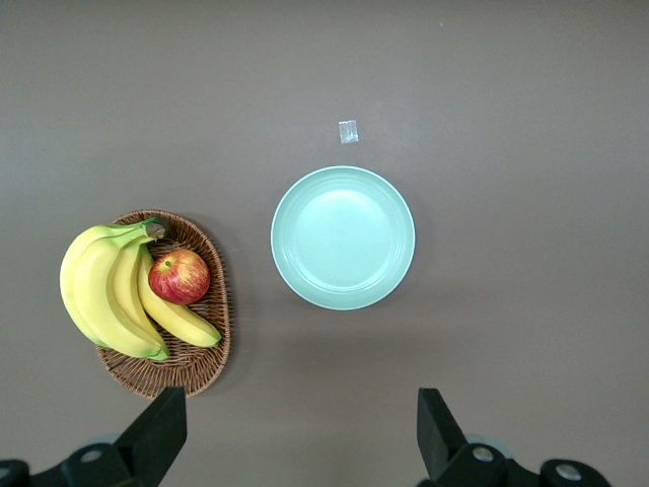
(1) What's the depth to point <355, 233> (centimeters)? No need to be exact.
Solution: 55
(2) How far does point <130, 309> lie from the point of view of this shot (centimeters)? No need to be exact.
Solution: 52
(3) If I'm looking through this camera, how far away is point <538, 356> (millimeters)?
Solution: 561
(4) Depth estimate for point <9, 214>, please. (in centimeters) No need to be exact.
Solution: 59
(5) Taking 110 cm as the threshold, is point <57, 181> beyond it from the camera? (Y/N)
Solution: N
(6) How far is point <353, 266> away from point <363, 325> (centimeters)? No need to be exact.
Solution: 9
